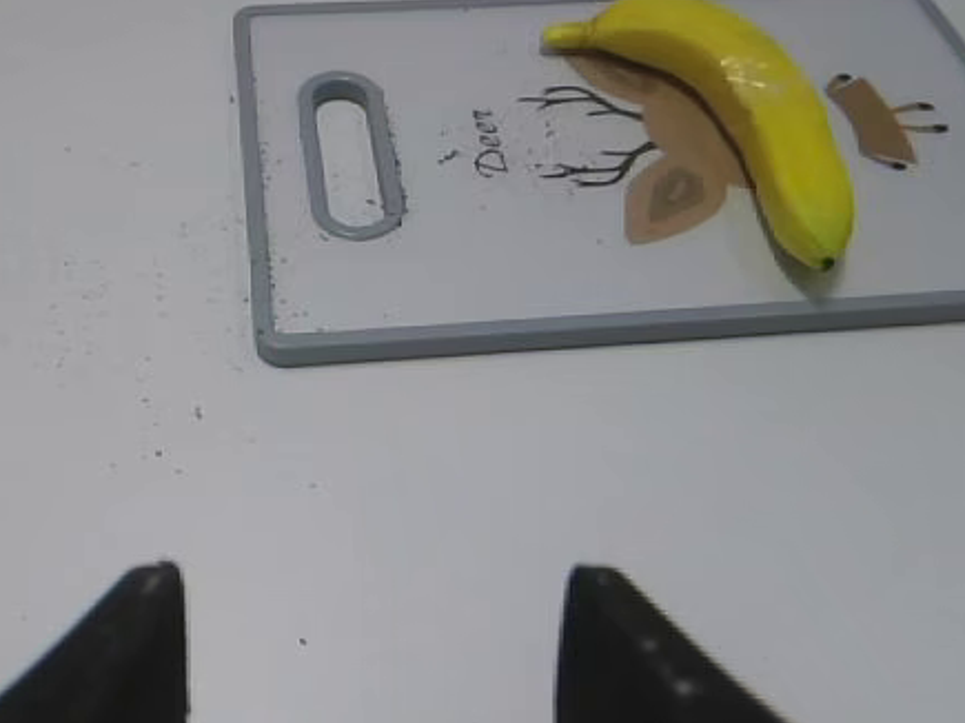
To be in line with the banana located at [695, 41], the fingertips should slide 14.7 cm to the right.
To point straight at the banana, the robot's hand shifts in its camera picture up.
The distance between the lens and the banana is 48.7 cm.
